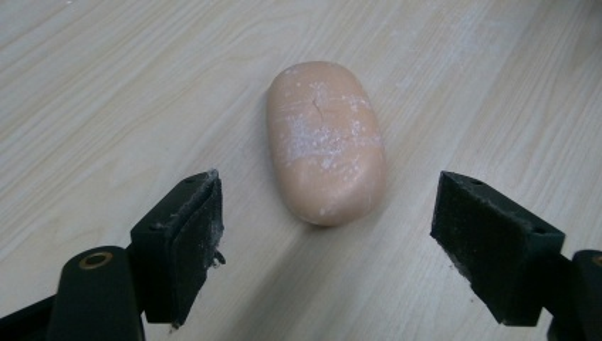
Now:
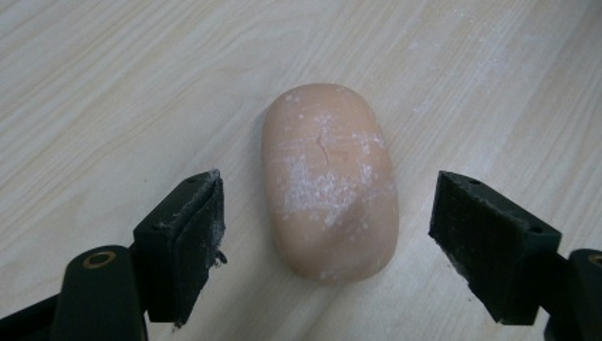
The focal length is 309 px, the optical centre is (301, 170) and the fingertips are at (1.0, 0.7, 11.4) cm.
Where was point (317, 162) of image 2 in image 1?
[314, 119]
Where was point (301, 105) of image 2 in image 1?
[298, 76]
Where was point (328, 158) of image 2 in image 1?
[323, 115]
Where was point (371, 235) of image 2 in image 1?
[361, 175]
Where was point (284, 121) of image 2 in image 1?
[285, 89]
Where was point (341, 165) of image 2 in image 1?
[334, 120]
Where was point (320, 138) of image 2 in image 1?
[315, 100]
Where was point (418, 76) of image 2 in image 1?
[399, 57]
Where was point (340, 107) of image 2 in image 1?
[330, 76]
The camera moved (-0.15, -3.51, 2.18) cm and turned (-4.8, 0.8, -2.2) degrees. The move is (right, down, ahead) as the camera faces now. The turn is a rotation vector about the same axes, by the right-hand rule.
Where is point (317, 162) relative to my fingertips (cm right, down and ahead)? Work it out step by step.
Same point in image 1: (314, 119)
Lens distortion: small
With the camera's turn undone = (314, 119) rotated by (4.8, -0.8, 2.2) degrees = (312, 92)
Disparity in y = 92 − 162 = -70 px
Pixels from centre = 92 − 170 = -78 px
Depth = (focal length × move down − pixels from centre × move ahead) / disparity = (309 × (-3.51) − (-78) × 2.18) / (-70) = (-1084.59 − (-170.04)) / (-70) = -914.55 / (-70) = 13.1 cm
Right of the camera = (x − centre x) × depth / focal length = (317 − 301) × 13.1 / 309 = 0.7 cm
Down from the camera = (y − centre y) × depth / focal length = (162 − 170) × 13.1 / 309 = -0.3 cm
From the fingertips = (right, down, depth) − fingertips = (0.7, -0.3, 13.1) − (1.0, 0.7, 11.4) = (-0.3, -1.0, 1.7) cm
Is that point where the fingertips would close? no
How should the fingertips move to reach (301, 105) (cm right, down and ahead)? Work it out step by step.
Same point in image 1: (298, 76)
Lens distortion: small
With the camera's turn undone = (298, 76) rotated by (4.8, -0.8, 2.2) degrees = (298, 47)
Disparity in y = 47 − 105 = -58 px
Pixels from centre = 47 − 170 = -123 px
Depth = (focal length × move down − pixels from centre × move ahead) / disparity = (309 × (-3.51) − (-123) × 2.18) / (-58) = (-1084.59 − (-268.14)) / (-58) = -816.45 / (-58) = 14.1 cm
Right of the camera = (x − centre x) × depth / focal length = (301 − 301) × 14.1 / 309 = 0.0 cm
Down from the camera = (y − centre y) × depth / focal length = (105 − 170) × 14.1 / 309 = -3.0 cm
From the fingertips = (right, down, depth) − fingertips = (0.0, -3.0, 14.1) − (1.0, 0.7, 11.4) = (-1.0, -3.7, 2.7) cm
Is that point where the fingertips would close? no
